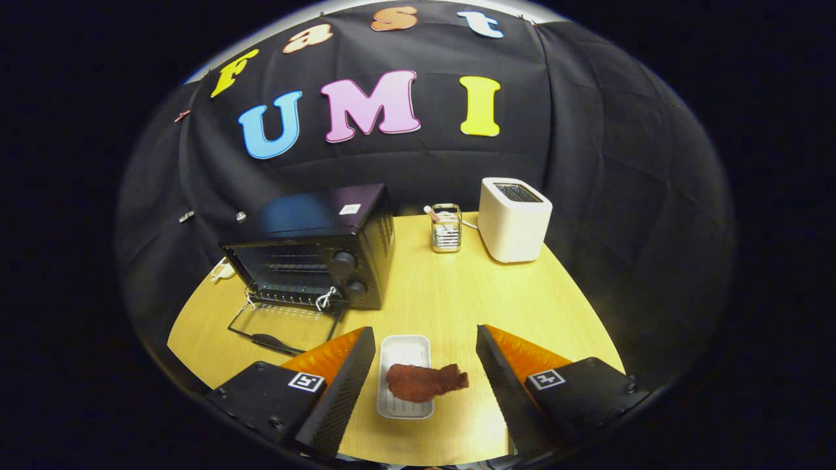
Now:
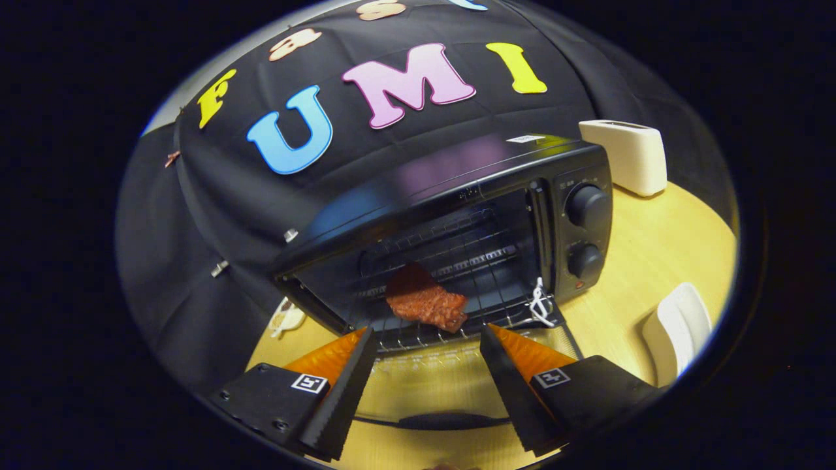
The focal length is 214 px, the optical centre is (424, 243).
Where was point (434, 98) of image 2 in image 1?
[381, 126]
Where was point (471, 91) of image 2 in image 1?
[416, 126]
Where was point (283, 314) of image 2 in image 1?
[222, 266]
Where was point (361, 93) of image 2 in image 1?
[329, 108]
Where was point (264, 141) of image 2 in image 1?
[248, 127]
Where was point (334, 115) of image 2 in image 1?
[304, 121]
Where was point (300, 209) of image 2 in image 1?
[258, 188]
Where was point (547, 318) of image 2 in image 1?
[327, 307]
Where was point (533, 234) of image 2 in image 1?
[321, 263]
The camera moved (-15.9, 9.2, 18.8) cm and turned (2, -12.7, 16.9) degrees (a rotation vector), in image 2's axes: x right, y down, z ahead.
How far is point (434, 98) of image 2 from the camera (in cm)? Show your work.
Same point in image 1: (381, 126)
Lens distortion: too large to triangulate
Depth by eye ~ 51.7 cm
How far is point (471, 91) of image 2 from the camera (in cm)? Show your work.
Same point in image 1: (416, 126)
Lens distortion: too large to triangulate
Depth by eye ~ 50.2 cm
